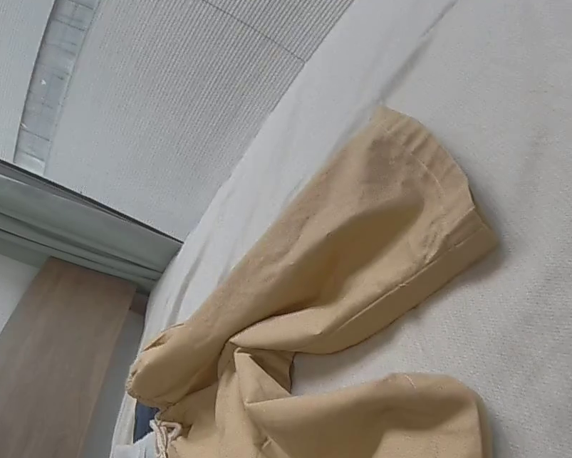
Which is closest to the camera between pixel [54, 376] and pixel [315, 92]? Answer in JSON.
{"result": "pixel [315, 92]"}
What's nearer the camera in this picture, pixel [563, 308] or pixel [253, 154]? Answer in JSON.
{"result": "pixel [563, 308]"}
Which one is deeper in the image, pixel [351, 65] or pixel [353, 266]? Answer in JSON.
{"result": "pixel [351, 65]"}
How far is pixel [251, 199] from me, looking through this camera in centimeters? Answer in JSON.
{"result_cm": 74.3}
